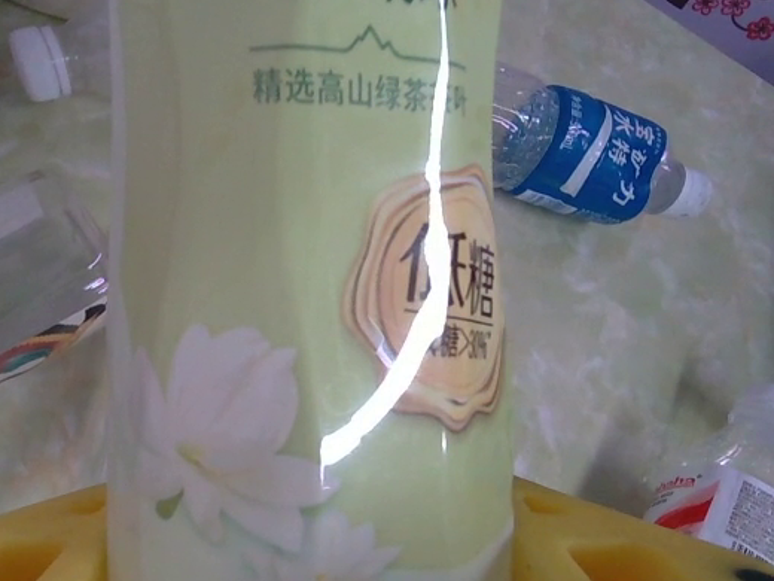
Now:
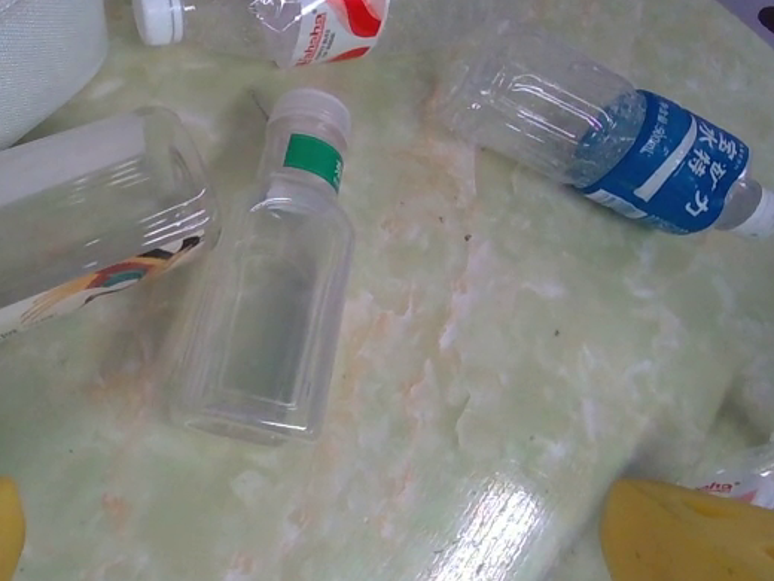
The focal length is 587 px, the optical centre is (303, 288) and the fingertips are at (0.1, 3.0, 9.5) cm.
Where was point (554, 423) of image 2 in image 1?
[513, 437]
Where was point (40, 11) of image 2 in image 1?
out of view
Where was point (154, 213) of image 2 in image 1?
[51, 285]
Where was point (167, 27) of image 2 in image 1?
[52, 81]
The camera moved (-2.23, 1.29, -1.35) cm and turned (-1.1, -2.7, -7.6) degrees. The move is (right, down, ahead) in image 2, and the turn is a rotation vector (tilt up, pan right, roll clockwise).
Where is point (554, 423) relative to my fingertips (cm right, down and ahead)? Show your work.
Same point in image 1: (513, 437)
Lens distortion: small
With the camera's turn undone = (513, 437) rotated by (1.1, 2.7, 7.6) degrees = (522, 456)
Shift in y = 456 - 423 = 33 px
Pixels from centre = 456 - 288 = 168 px
Depth = (focal length * move down - pixels from centre * move ahead) / shift = (587 * 1.29 - 168 * (-1.35)) / 33 = (757.23 - (-226.8)) / 33 = 984.03 / 33 = 29.8 cm
Right of the camera = (x - centre x) * depth / focal length = (554 - 303) * 29.8 / 587 = 12.7 cm
Down from the camera = (y - centre y) * depth / focal length = (423 - 288) * 29.8 / 587 = 6.9 cm
Offset = (right, down, depth) - fingertips = (12.7, 6.9, 29.8) - (0.1, 3.0, 9.5) = (12.6, 3.9, 20.3) cm
Between the fingers? no
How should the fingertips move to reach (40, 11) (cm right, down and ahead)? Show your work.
Same point in image 1: out of view, so can't triangulate
Estimated depth ~ 23.1 cm
Right of the camera ~ -10.5 cm
Down from the camera ~ -11.0 cm
Offset = (right, down, depth) - fingertips = (-10.5, -11.0, 23.1) - (0.1, 3.0, 9.5) = (-10.6, -14.0, 13.6) cm
Between the fingers? no
